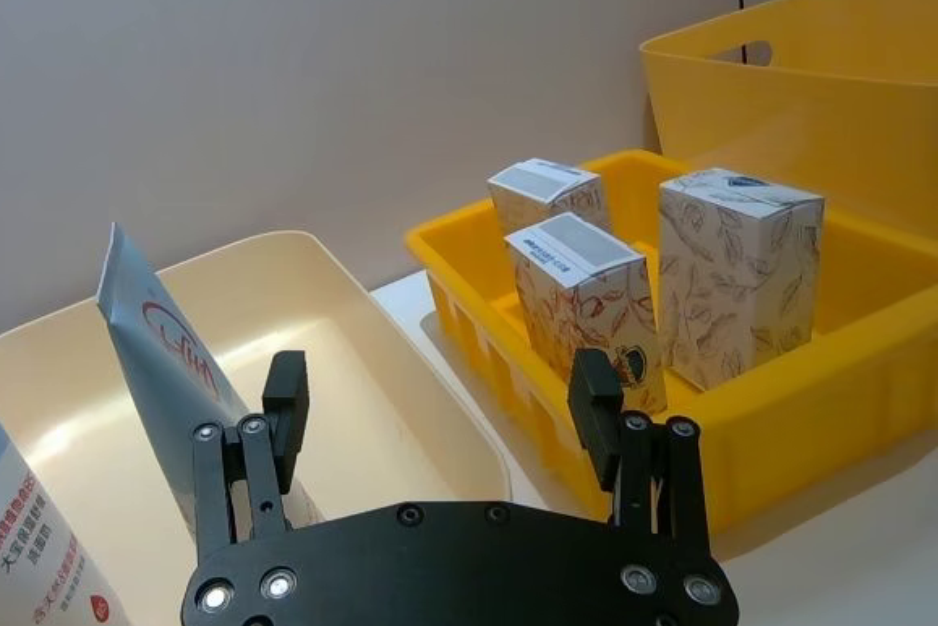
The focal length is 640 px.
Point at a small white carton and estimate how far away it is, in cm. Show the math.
Location: (737, 271)
Opposite edges: (660, 278), (815, 278)
Span in pixels = 815 − 660 = 155 px
Real span ≈ 6.8 cm
Depth = focal length × real span / span in pixels = 640 × 6.8 / 155 = 28.1 cm
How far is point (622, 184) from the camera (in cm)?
44.5
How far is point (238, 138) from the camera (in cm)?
44.6
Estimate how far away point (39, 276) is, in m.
0.430
